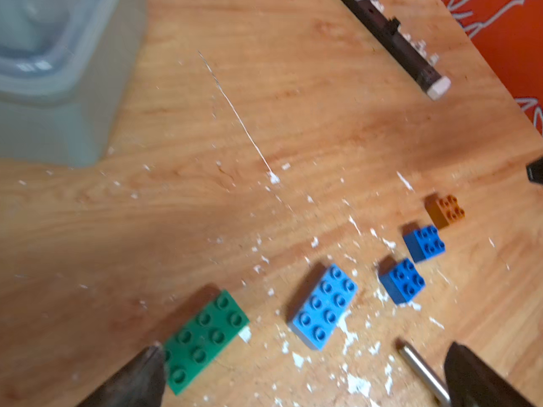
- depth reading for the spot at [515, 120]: 18.6 inches
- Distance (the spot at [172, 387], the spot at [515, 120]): 25.0 inches
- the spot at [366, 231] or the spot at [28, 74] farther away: the spot at [366, 231]
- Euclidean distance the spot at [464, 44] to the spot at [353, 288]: 22.5 inches
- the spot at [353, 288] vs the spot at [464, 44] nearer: the spot at [353, 288]
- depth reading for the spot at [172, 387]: 7.8 inches
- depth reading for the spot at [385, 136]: 14.5 inches
